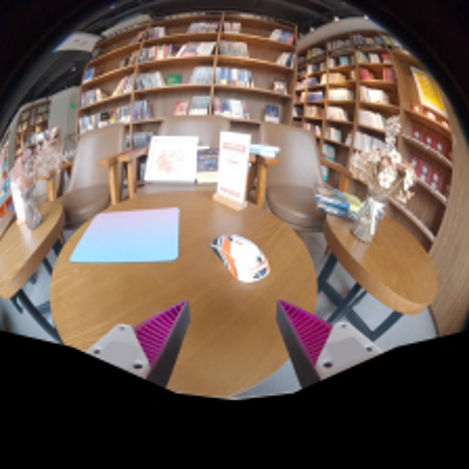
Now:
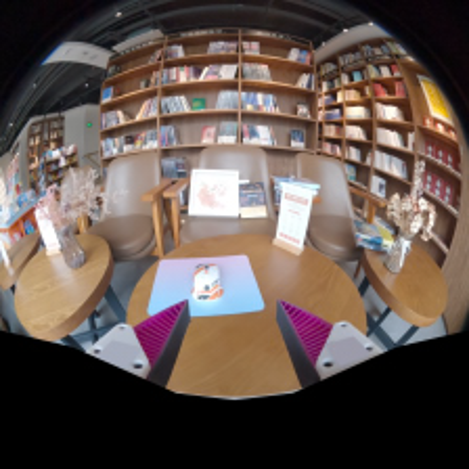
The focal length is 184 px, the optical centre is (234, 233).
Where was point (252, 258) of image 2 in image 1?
[183, 210]
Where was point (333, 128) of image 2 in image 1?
[315, 109]
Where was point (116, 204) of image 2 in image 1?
[82, 175]
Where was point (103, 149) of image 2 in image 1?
[80, 127]
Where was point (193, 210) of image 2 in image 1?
[150, 176]
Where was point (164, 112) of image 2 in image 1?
[139, 87]
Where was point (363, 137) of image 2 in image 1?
[344, 118]
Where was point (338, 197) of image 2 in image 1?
[306, 168]
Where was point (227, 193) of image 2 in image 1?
[184, 159]
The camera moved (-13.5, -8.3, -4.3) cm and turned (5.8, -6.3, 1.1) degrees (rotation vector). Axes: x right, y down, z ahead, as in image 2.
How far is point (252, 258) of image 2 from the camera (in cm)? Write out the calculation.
In image 1: (183, 210)
Lens distortion: small
Corrected for the turn = (183, 210) rotated by (-5.8, 6.3, -1.1) degrees = (204, 230)
Parallax in x = 204 - 252 = -48 px
Pixels from centre = 204 - 234 = -30 px
Depth = (focal length * move right - pixels from centre * move ahead) / parallax = (184 * (-13.5) - (-30) * (-4.3)) / (-48) = (-2484 - 129) / (-48) = -2613 / (-48) = 54.4 cm
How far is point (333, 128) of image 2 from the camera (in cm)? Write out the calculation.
In image 1: (315, 109)
Lens distortion: too large to triangulate
Estimated depth ~ 260.0 cm
